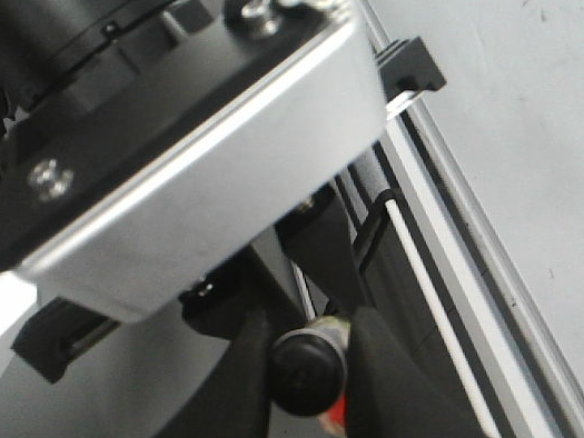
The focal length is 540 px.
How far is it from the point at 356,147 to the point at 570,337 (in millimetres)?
271

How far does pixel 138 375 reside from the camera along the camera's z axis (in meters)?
1.051

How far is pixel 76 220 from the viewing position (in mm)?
73

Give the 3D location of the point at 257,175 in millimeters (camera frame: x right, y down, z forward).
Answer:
(-5, -6, 76)

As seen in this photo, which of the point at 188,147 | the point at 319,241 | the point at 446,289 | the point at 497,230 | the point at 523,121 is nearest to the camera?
the point at 188,147

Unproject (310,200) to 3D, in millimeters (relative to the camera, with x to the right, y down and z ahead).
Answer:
(5, -5, 141)

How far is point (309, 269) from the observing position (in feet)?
0.492

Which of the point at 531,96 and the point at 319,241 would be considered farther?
the point at 531,96

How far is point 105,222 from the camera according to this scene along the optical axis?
0.231 feet

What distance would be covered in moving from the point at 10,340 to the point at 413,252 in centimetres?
30.8

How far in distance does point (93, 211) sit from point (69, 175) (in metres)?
0.010

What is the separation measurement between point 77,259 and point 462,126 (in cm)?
34.5

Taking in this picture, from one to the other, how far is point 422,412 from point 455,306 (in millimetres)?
349

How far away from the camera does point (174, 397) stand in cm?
104.0

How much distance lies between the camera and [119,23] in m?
0.115

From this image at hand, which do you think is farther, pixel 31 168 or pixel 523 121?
pixel 523 121

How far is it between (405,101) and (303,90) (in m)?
0.094

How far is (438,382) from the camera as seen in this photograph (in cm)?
45.9

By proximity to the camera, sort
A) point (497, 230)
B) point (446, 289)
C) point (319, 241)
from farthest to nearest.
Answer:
point (446, 289), point (497, 230), point (319, 241)

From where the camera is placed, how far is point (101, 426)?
3.225 feet

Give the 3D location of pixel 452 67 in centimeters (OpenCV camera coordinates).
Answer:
(11.3, -10.7, 38.0)

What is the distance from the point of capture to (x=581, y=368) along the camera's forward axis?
297 millimetres

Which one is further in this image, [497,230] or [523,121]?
[497,230]
